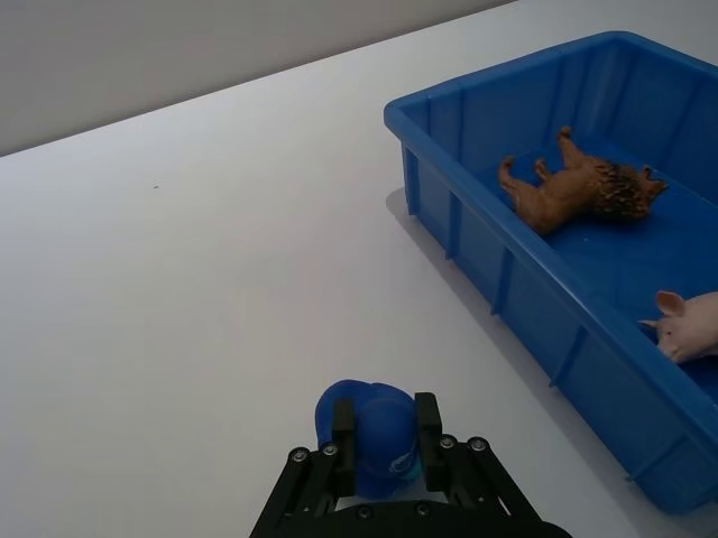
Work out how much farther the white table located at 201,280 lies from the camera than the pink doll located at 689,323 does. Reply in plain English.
The camera's distance to the white table located at 201,280 is greater than its distance to the pink doll located at 689,323 by 79 mm.
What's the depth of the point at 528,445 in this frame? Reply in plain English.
In this image, the depth of the point at 528,445 is roughly 185 mm.
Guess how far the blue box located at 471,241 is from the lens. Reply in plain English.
In this image, the depth of the blue box located at 471,241 is roughly 219 mm.
